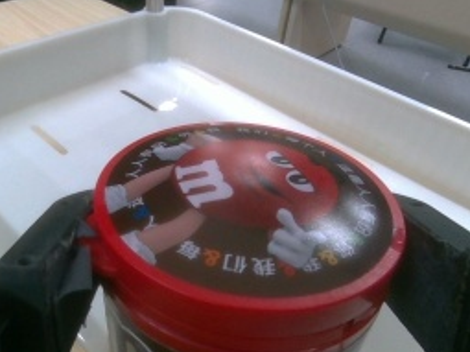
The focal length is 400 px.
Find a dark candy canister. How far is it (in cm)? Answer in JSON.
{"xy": [249, 214], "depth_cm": 7.8}
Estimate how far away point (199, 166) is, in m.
0.090
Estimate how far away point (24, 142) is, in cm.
21.7
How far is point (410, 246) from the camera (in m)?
0.082
